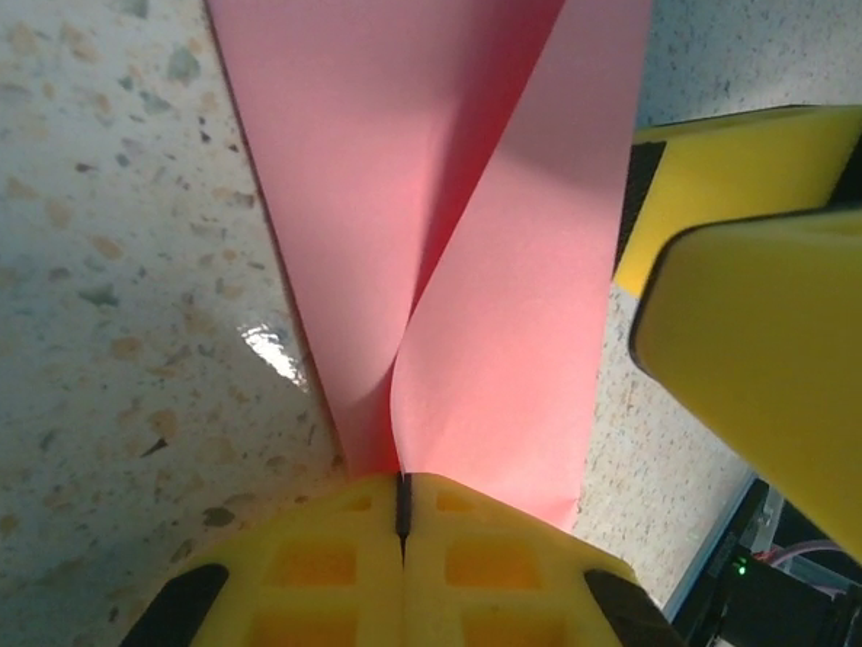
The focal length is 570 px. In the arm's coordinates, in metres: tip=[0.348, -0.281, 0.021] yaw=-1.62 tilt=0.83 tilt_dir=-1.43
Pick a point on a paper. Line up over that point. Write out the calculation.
Paper: at (436, 98)
Going straight down, the gripper lands at: (364, 479)
Offset right in the picture: about 0.008 m
Offset up in the picture: about 0.062 m
Picture right, in the arm's axes = (cos(yaw), sin(yaw)) = (cos(-1.62), sin(-1.62)) = (-0.049, -0.999)
Picture up, in the arm's axes = (-sin(yaw), cos(yaw)) = (0.999, -0.049)
Move = offset right * picture right + offset up * picture up = 0.008 * (-0.049, -0.999) + 0.062 * (0.999, -0.049) = (0.062, -0.011) m
New position = tip + move = (0.348, -0.281) + (0.062, -0.011) = (0.410, -0.292) m
Distance to move = sqrt(0.062^2 + (-0.011)^2) = 0.063 m
Lined up already (within 0.02 m)? 0.063 >= 0.02, so no
